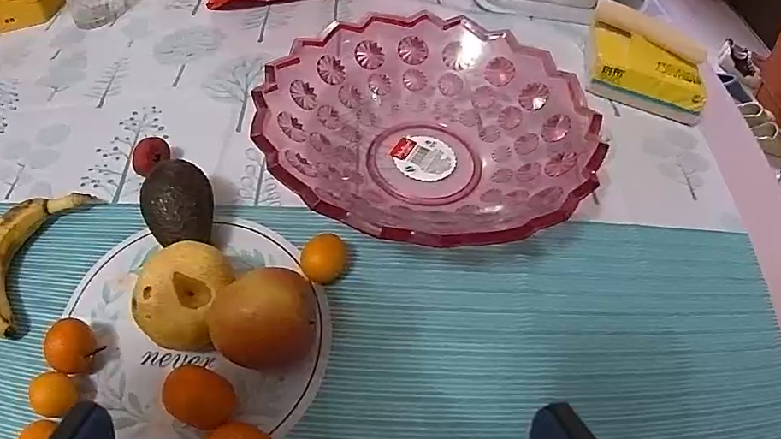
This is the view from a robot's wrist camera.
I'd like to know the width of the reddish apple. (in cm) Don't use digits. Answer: seven centimetres
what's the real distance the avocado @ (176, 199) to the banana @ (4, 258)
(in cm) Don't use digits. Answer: seventeen centimetres
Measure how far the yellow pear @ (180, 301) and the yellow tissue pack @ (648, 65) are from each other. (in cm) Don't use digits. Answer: fifty centimetres
